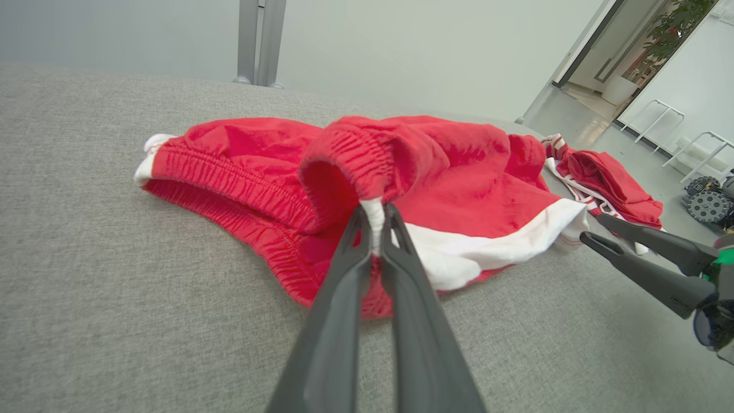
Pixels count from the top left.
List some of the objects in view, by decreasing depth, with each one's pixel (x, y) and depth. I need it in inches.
1. red folded cloth: [601, 176], 14.2 in
2. red folded cloth: [474, 202], 8.5 in

